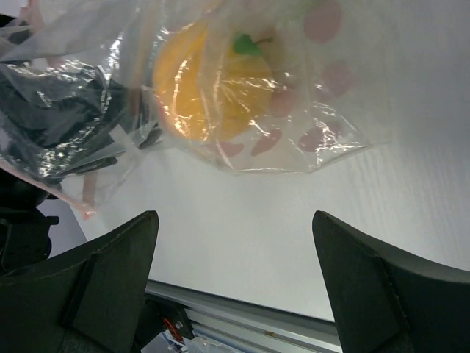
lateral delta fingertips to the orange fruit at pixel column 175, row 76 For the orange fruit at pixel column 175, row 76: 3.8 centimeters left.
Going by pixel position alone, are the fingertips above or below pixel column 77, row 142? In the shot, the fingertips are below pixel column 77, row 142.
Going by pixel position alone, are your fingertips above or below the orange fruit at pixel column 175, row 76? The fingertips appear below the orange fruit at pixel column 175, row 76 in the shot.
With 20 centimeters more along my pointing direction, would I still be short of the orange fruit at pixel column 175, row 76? no
